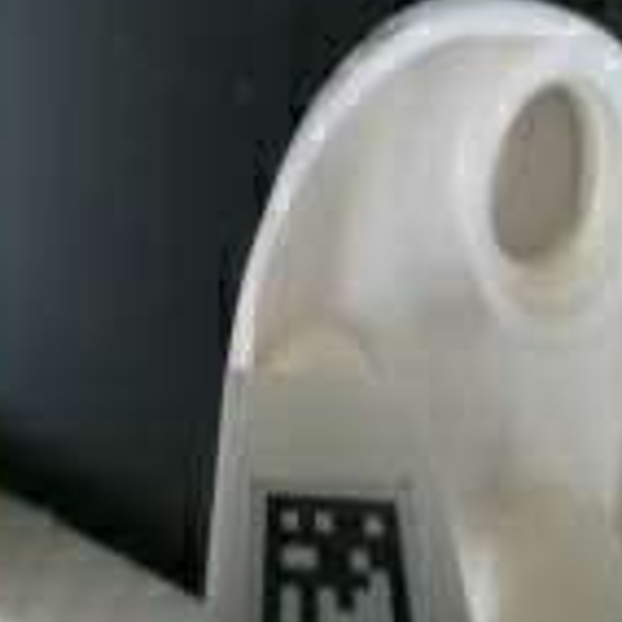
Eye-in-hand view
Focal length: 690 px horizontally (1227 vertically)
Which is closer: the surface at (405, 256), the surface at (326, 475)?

surface at (326, 475)

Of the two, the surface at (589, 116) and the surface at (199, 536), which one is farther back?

surface at (199, 536)

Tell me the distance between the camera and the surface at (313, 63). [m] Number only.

0.157

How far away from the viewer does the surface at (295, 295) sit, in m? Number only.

0.157

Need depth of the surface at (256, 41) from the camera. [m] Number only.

0.157

